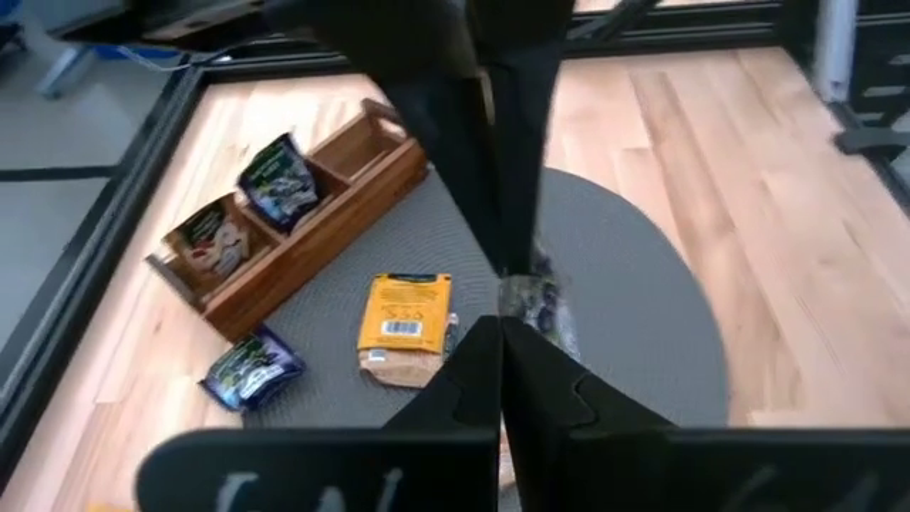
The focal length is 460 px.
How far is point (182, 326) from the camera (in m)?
0.390
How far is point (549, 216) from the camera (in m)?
0.428
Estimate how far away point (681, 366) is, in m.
0.338
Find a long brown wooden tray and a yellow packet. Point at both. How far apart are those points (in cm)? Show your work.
Long brown wooden tray: pixel (320, 235), depth: about 38.8 cm
Yellow packet: pixel (407, 309), depth: about 37.1 cm
Offset in the image plane: about 9.6 cm
Depth offset = 38.8 - 37.1 = 1.7 cm
Straight-line distance = sqrt(offset in the image plane^2 + depth offset^2) = sqrt(9.6^2 + 1.7^2) = 9.7 cm
